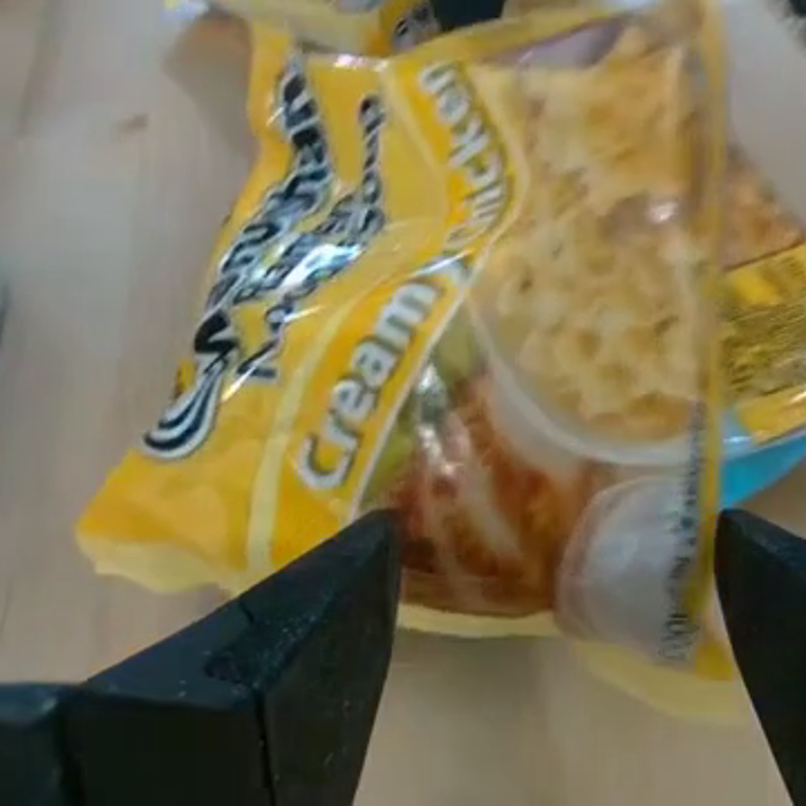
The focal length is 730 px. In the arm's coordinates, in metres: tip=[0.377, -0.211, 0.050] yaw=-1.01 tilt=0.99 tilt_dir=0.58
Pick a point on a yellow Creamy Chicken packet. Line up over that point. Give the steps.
Yellow Creamy Chicken packet: pixel (448, 368)
Spot straight below the gripper: (554, 536)
Error right in the image ≈ -0.015 m
Error up in the image ≈ 0.020 m
Image right, in the arm's axes = (cos(yaw), sin(yaw)) = (cos(-1.01), sin(-1.01)) = (0.532, -0.847)
Image up, in the arm's axes = (-sin(yaw), cos(yaw)) = (0.847, 0.532)
Move = error right × image right + error up × image up = -0.015 × (0.532, -0.847) + 0.020 × (0.847, 0.532) = (0.009, 0.023) m
Goal = tip + move = (0.377, -0.211) + (0.009, 0.023) = (0.386, -0.188) m
Distance to move = √(0.009² + 0.023²) = 0.025 m
Already lined up (within 0.02 m)? 0.025 ≥ 0.02, so no
